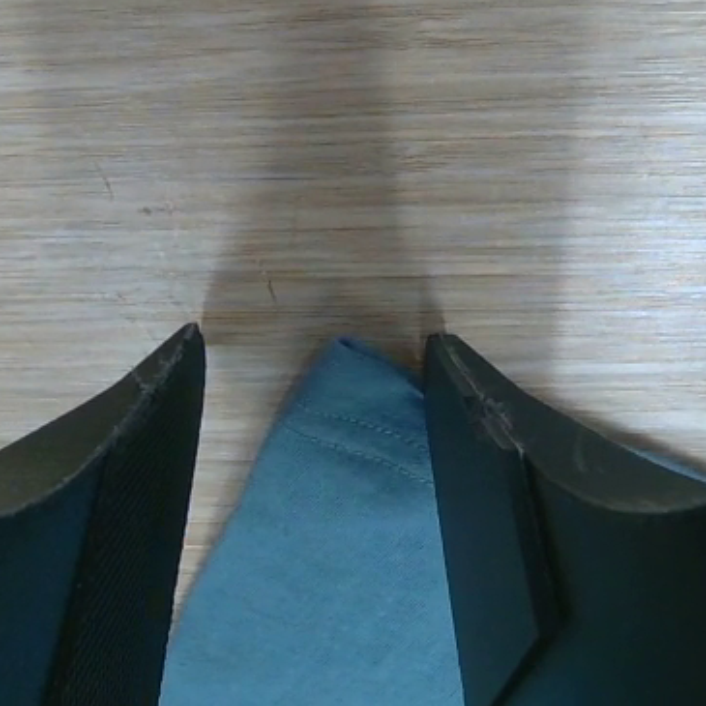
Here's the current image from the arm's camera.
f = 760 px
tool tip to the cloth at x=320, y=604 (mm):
69
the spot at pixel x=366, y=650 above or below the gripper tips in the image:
below
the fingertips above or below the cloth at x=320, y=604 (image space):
above
